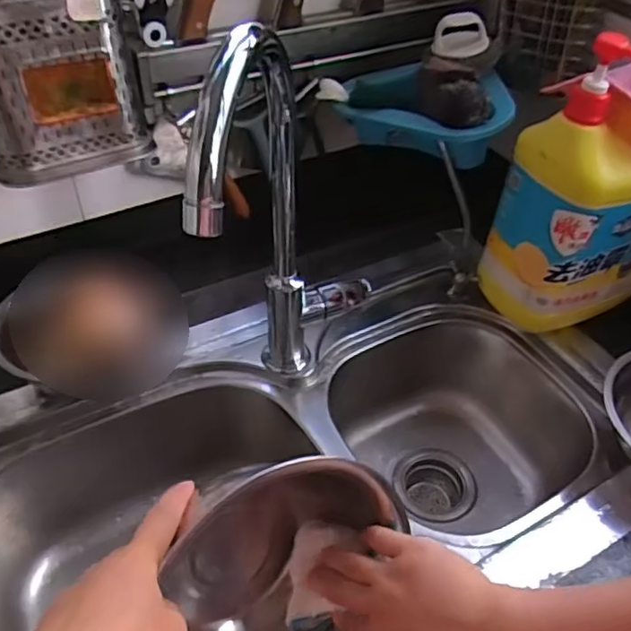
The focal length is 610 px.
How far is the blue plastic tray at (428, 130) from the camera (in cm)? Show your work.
Opposite edges: (333, 104), (515, 118)
Actual size ≈ 20.8 cm
Size in the image = sqrt((515 - 333)^2 + (118 - 104)^2) = 183 px
Distance = focal length * actual size / size in the image = 610 * 20.8 / 183 = 69.3 cm
